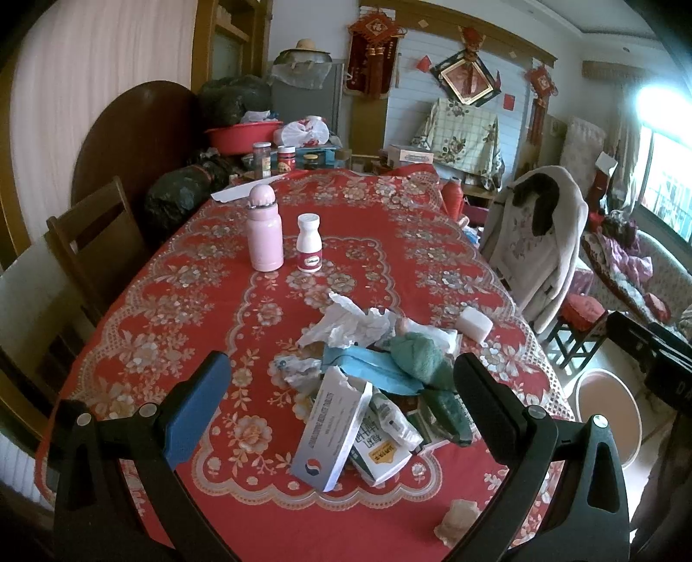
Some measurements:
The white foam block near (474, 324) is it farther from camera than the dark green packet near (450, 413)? yes
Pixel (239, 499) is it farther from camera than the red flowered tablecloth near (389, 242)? no
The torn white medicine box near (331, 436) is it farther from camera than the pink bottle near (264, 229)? no
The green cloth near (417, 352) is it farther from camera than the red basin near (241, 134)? no
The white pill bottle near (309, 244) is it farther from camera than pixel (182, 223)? no
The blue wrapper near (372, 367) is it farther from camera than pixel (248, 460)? yes
